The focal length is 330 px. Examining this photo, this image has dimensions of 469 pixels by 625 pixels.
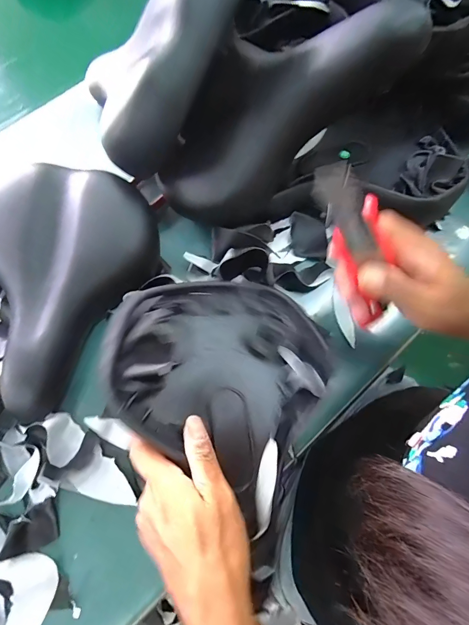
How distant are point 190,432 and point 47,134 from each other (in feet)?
1.370

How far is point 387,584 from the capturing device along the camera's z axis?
164mm

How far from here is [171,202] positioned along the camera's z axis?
0.351 metres

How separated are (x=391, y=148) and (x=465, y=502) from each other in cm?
36.1

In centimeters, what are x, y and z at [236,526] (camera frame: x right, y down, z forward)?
(-0.1, 13.5, 20.4)

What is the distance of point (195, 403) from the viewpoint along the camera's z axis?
256 millimetres

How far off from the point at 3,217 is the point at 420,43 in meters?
0.385

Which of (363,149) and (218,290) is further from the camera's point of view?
(363,149)

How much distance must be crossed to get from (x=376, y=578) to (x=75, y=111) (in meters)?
0.538

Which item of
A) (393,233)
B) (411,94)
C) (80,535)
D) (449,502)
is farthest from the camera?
(411,94)

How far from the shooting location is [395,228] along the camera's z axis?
24.5 cm

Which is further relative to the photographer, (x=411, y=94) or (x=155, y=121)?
(x=411, y=94)

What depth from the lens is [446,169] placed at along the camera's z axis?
351 mm

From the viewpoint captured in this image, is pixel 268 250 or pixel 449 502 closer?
pixel 449 502

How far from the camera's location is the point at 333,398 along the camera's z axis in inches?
14.61

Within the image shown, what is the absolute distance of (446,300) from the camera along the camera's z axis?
247 millimetres

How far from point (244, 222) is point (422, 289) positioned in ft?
0.621

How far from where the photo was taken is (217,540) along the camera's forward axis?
7.48 inches

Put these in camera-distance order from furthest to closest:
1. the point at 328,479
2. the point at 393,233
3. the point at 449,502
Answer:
the point at 328,479
the point at 393,233
the point at 449,502

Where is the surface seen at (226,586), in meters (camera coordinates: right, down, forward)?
(-0.006, 0.153, 0.180)

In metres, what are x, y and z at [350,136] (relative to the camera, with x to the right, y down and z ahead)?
(0.124, -0.196, 0.387)

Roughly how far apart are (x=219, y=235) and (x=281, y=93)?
0.137 metres

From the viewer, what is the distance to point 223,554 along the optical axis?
18.7cm
